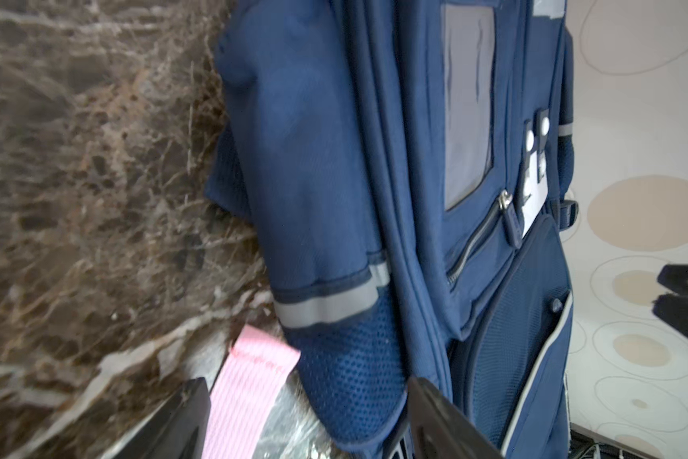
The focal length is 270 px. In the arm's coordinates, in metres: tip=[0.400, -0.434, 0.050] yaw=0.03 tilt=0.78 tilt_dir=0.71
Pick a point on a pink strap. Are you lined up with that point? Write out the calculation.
Pink strap: at (260, 363)
Where the gripper would land if lowered straight down: (279, 369)
Offset right in the image ≈ -0.006 m
Offset up in the image ≈ 0.002 m
Image right, in the arm's axes = (cos(yaw), sin(yaw)) = (cos(0.03), sin(0.03)) = (1.000, 0.030)
Image up, in the arm's axes = (-sin(yaw), cos(yaw)) = (-0.030, 1.000)
Move = offset right × image right + offset up × image up = -0.006 × (1.000, 0.030) + 0.002 × (-0.030, 1.000) = (-0.006, 0.002) m
Goal = tip + move = (0.400, -0.434) + (-0.006, 0.002) = (0.394, -0.432) m
Distance to move = √((-0.006)² + 0.002²) = 0.006 m
Lined up (within 0.02 m)? 0.006 < 0.02, so yes
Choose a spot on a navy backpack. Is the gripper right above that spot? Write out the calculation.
Navy backpack: at (393, 165)
Where the gripper would land if lowered straight down: (279, 369)
Offset right in the image ≈ 0.026 m
Offset up in the image ≈ 0.075 m
Image right, in the arm's axes = (cos(yaw), sin(yaw)) = (cos(0.03), sin(0.03)) = (1.000, 0.030)
Image up, in the arm's axes = (-sin(yaw), cos(yaw)) = (-0.030, 1.000)
Move = offset right × image right + offset up × image up = 0.026 × (1.000, 0.030) + 0.075 × (-0.030, 1.000) = (0.024, 0.076) m
Goal = tip + move = (0.400, -0.434) + (0.024, 0.076) = (0.424, -0.358) m
Distance to move = √(0.024² + 0.076²) = 0.080 m
Lined up (within 0.02 m)? 0.080 ≥ 0.02, so no
